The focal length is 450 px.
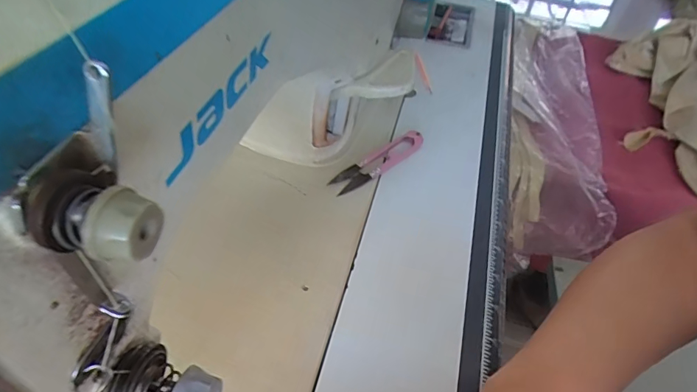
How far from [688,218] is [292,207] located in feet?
0.92

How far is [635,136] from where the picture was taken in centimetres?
73.7

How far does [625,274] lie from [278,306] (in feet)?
0.77

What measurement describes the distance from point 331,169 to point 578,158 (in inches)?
18.84

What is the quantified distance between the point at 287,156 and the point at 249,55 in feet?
0.72

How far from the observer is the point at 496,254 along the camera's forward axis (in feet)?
1.12

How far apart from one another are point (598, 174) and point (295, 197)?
1.671 ft

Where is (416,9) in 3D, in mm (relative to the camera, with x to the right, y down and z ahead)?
(53, -144, 348)

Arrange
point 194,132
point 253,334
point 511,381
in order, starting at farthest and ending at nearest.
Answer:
point 253,334
point 511,381
point 194,132

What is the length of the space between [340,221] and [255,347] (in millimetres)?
118

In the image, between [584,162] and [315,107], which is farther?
[584,162]

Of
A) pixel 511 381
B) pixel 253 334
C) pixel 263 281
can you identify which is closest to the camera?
pixel 511 381

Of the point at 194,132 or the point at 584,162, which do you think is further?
the point at 584,162

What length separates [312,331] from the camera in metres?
0.29

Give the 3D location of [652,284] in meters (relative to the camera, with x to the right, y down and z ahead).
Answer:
(0.192, 0.056, 0.284)

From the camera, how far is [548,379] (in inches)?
9.13

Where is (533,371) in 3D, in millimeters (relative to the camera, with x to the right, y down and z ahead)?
(100, 95, 243)

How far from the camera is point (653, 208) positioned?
0.67 m

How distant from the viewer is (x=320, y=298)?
306mm

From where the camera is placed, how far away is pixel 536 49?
31.73 inches

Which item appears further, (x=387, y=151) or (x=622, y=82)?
(x=622, y=82)

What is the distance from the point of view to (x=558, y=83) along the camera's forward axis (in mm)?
794

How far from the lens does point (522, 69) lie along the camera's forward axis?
2.541 feet
